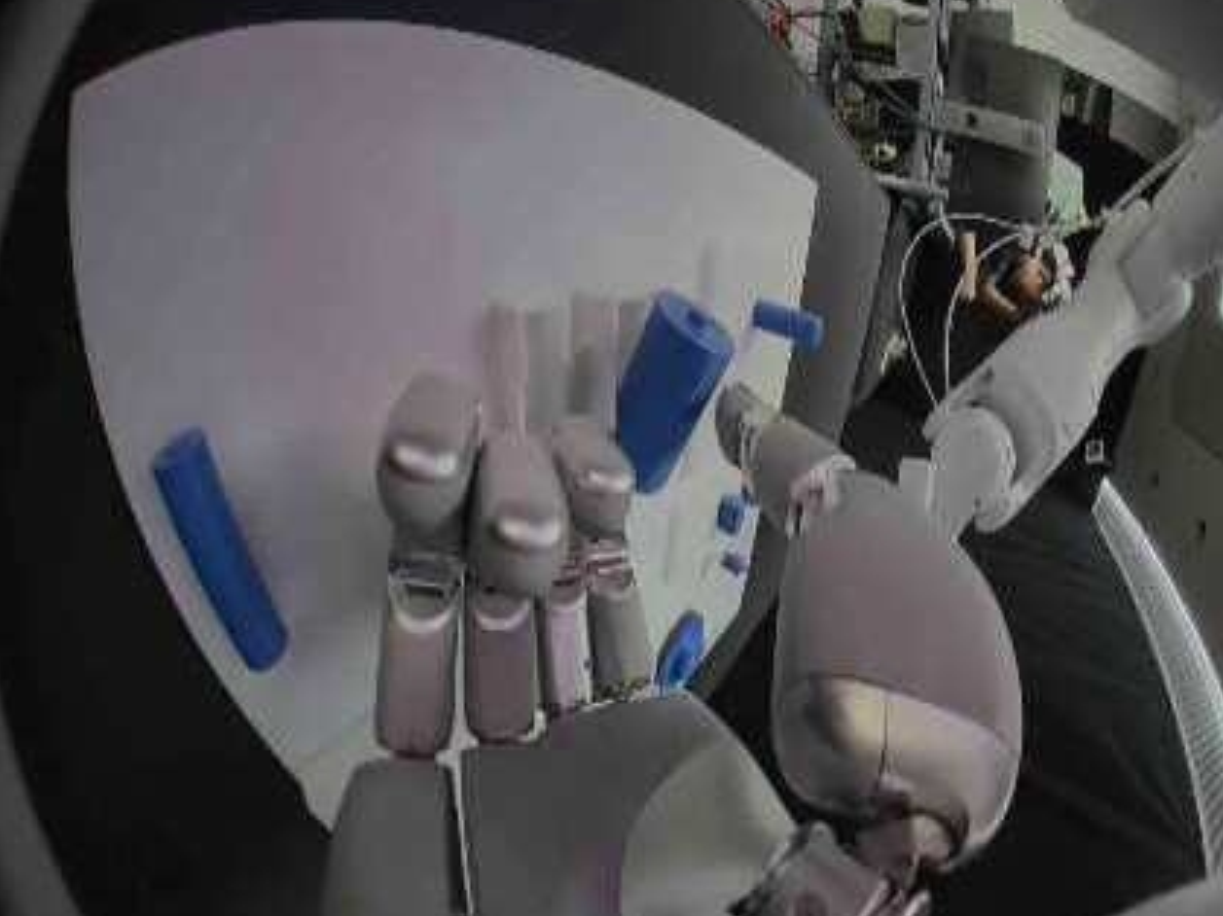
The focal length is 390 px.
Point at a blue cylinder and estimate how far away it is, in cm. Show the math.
Pixel: (669, 383)
Opposite edges: (623, 375), (701, 414)
Size in the image = sqrt((701 - 623)**2 + (414 - 375)**2) = 87 px
Physical size ~ 3.4 cm
Distance from the camera = focal length * physical size / size in the image = 390 * 3.4 / 87 = 15.2 cm
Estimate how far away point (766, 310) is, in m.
0.230
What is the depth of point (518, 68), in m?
0.090
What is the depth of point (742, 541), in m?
0.381
